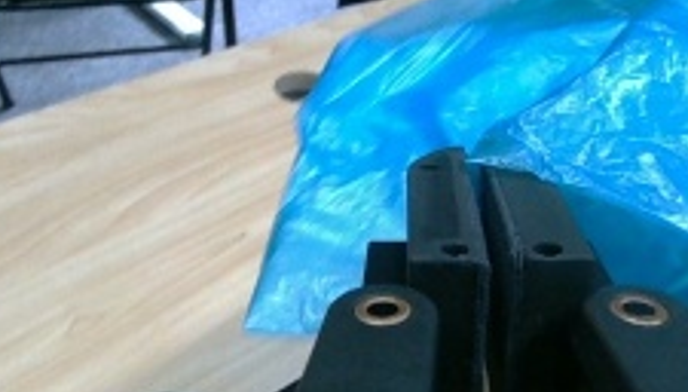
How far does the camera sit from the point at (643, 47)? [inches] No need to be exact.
approx. 5 in
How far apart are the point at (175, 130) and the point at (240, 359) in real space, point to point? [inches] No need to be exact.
approx. 8 in
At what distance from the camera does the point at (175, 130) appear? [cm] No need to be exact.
approx. 49 cm
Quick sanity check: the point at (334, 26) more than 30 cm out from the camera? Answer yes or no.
yes
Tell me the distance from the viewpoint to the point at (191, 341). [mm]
approx. 349 mm
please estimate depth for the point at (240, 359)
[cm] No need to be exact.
approx. 34 cm
